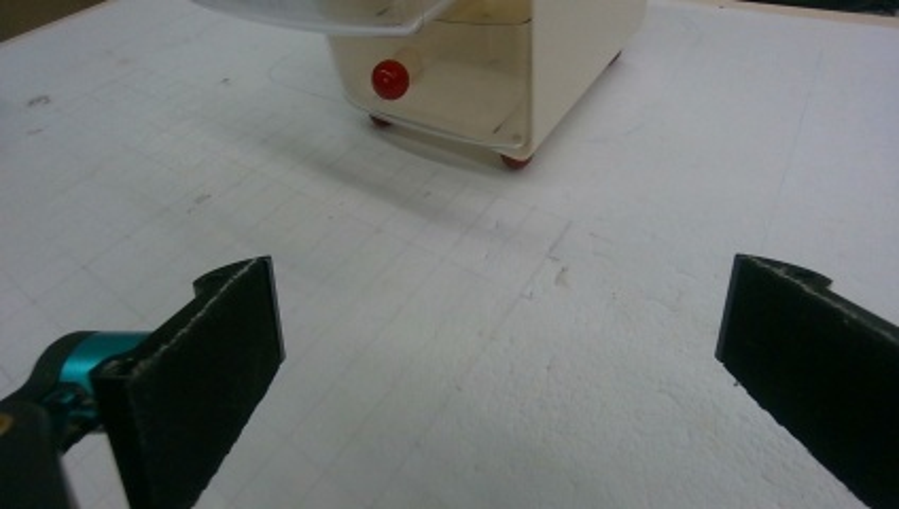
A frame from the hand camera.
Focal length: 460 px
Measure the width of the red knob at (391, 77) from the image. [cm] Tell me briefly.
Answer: Roughly 1.6 cm.
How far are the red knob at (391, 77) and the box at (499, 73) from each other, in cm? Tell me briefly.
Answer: The distance is about 4.8 cm.
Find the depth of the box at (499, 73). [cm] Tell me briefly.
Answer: That's 19.4 cm.
